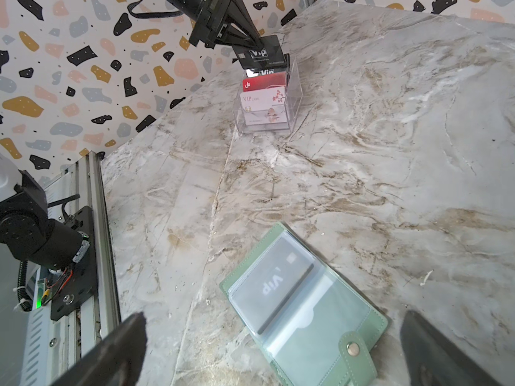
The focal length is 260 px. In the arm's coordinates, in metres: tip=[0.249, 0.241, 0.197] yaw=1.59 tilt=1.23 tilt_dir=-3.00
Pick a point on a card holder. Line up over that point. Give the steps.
Card holder: at (306, 322)
Where the gripper would land: (340, 384)
Gap right in the picture ≈ -0.023 m
Gap up in the picture ≈ 0.046 m
Picture right, in the arm's axes = (cos(yaw), sin(yaw)) = (cos(1.59), sin(1.59)) = (-0.019, 1.000)
Picture up, in the arm's axes = (-sin(yaw), cos(yaw)) = (-1.000, -0.019)
Move = gap right * picture right + gap up * picture up = -0.023 * (-0.019, 1.000) + 0.046 * (-1.000, -0.019) = (-0.046, -0.024) m
Goal = tip + move = (0.249, 0.241) + (-0.046, -0.024) = (0.203, 0.217) m
Length of the move = sqrt((-0.046)^2 + (-0.024)^2) = 0.052 m
Lined up to begin with (within 0.02 m)? 0.052 >= 0.02, so no
